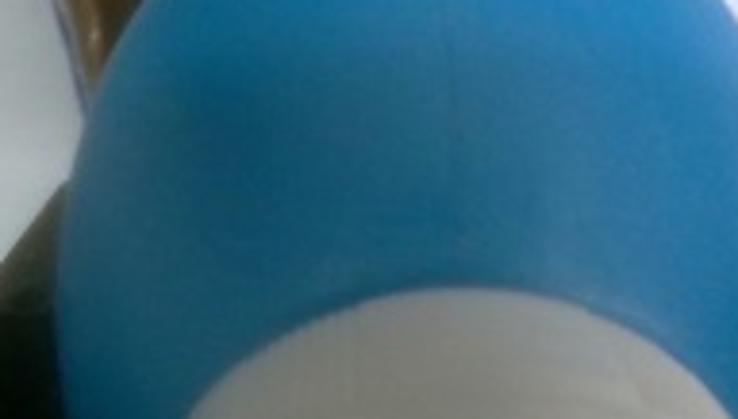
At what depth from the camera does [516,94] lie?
7.8cm

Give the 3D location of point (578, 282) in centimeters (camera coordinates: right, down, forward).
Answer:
(1.8, 0.6, 7.6)

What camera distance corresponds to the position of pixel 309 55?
0.259 feet

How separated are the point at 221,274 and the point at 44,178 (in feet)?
0.911

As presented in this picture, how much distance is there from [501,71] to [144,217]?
37 mm

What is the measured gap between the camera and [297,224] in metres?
0.076

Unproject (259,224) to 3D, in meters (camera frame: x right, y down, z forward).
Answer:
(-0.010, 0.001, 0.077)

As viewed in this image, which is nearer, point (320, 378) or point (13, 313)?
point (320, 378)

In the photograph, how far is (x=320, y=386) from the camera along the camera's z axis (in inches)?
2.47

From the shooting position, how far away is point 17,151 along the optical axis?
0.323 meters

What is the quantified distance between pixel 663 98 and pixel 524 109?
0.58 inches

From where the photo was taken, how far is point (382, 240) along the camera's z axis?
75 millimetres

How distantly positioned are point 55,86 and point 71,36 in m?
0.185

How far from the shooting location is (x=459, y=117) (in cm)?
7.7

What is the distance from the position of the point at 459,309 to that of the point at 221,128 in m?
0.029

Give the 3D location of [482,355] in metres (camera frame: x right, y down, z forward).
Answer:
(0.008, 0.011, 0.063)

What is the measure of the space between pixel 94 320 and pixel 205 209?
0.017 m

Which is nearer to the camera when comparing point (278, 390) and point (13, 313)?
point (278, 390)

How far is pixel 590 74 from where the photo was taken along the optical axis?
3.18 inches

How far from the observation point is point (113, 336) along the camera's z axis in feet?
0.267
